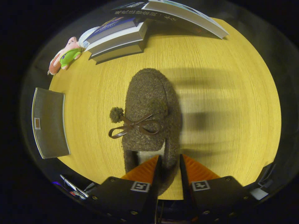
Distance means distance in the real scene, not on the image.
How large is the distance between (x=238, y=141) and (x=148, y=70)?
23.3 centimetres

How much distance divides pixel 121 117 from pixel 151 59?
0.573 ft

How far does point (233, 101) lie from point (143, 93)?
17.4 centimetres

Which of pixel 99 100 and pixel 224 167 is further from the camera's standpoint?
pixel 99 100

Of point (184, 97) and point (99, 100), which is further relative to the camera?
point (99, 100)

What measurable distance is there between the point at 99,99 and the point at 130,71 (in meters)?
0.11

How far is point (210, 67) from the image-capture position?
0.17m

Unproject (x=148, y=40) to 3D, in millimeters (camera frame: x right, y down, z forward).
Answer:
(-18, -236, 226)

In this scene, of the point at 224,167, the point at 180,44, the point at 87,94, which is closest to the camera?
the point at 224,167

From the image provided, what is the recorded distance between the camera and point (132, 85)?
150 mm

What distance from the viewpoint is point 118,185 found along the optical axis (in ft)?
0.20

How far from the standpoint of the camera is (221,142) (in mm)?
155

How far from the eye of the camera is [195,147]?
6.67 inches

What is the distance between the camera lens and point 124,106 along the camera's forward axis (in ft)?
0.73

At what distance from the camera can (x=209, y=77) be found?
0.17m

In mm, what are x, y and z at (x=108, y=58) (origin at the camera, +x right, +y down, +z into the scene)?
(-133, -181, 253)

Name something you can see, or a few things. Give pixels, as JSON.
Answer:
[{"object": "little plush toy", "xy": [65, 56]}, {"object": "open book", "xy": [185, 15]}]

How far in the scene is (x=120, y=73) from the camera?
236 millimetres
